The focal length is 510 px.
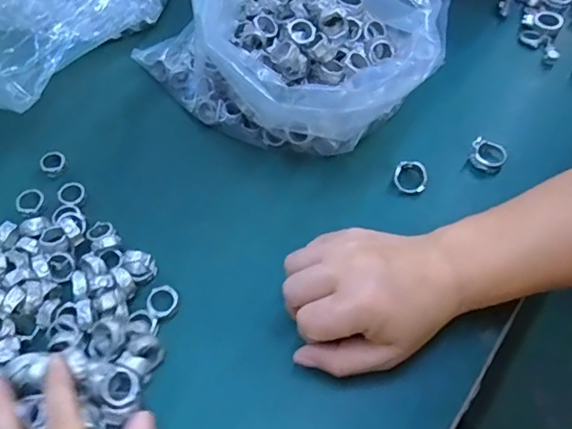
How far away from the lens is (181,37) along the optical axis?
479mm

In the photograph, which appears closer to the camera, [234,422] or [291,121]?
[234,422]

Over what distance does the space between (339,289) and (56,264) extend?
21.1cm

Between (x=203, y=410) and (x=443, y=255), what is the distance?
0.18 metres

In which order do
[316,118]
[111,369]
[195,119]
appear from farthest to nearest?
1. [195,119]
2. [316,118]
3. [111,369]

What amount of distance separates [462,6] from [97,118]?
370 mm

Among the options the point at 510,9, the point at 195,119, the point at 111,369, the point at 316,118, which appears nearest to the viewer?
the point at 111,369

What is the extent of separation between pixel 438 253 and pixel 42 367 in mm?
255

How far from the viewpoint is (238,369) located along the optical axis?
333mm

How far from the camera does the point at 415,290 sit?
1.003 ft

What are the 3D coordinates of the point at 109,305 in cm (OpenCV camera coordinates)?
(-11.7, 6.1, 33.1)

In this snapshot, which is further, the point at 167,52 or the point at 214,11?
the point at 167,52

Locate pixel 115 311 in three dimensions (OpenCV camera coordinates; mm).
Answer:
(-114, 65, 334)

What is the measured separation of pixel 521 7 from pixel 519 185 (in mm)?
173

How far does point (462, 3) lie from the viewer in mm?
517

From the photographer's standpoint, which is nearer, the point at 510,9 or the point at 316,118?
the point at 316,118

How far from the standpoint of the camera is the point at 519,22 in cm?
49.7

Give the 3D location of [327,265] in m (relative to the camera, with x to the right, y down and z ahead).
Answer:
(0.025, 0.031, 0.314)

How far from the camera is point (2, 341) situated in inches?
12.40

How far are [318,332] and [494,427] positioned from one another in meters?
0.89

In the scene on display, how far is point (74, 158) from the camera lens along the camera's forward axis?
42.0cm

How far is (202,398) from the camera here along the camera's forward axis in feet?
1.05

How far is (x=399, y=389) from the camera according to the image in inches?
12.92
